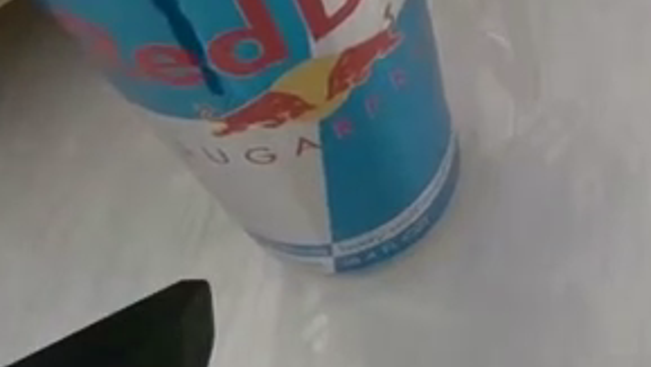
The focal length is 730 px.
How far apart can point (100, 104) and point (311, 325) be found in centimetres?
9.0

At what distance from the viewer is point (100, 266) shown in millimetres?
186

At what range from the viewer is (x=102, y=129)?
0.203 m

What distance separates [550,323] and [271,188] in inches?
2.58

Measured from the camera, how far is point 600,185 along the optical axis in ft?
0.499

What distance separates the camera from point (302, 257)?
0.147 meters

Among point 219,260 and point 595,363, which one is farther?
point 219,260

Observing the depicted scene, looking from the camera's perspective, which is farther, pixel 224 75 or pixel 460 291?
pixel 460 291

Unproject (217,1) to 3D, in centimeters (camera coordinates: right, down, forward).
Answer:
(-1.2, -2.1, 8.6)

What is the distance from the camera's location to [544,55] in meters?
0.168

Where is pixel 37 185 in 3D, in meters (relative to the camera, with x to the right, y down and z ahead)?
(-0.076, 0.001, 0.202)

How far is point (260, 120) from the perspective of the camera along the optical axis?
0.106 metres

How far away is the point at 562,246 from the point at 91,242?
11.5 cm

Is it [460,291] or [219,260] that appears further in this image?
[219,260]

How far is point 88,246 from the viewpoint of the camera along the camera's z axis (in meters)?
0.189

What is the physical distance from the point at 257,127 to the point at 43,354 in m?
0.042

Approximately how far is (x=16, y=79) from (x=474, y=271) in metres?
0.145

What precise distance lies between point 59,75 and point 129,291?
0.238ft

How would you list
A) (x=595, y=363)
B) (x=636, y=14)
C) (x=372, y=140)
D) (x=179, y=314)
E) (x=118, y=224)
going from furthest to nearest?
(x=118, y=224)
(x=636, y=14)
(x=595, y=363)
(x=372, y=140)
(x=179, y=314)

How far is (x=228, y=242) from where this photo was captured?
0.177 m

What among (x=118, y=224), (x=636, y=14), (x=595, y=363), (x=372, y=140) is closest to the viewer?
(x=372, y=140)

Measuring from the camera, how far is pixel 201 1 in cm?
8.6

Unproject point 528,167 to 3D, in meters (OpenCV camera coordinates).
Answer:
(0.045, -0.004, 0.159)
